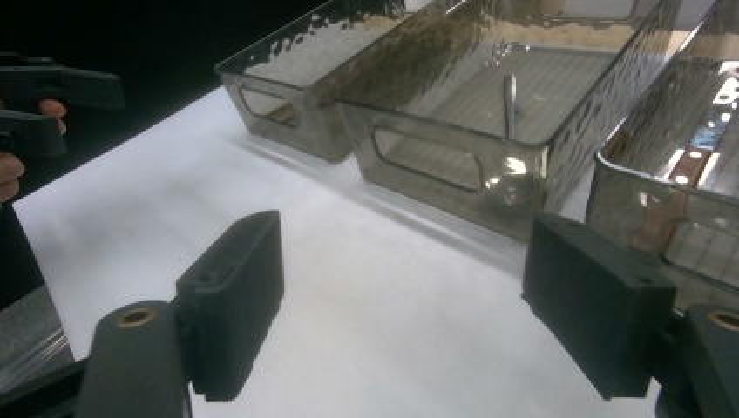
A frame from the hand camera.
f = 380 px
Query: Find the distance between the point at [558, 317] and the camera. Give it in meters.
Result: About 0.085 m.
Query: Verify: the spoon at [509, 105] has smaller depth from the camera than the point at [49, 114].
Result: No.
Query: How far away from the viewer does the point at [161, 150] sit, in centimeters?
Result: About 44.5 cm.
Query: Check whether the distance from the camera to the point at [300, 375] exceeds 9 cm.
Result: Yes.
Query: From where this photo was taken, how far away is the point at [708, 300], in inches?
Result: About 6.6 in.
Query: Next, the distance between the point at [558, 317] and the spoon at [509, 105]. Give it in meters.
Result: About 0.294 m.
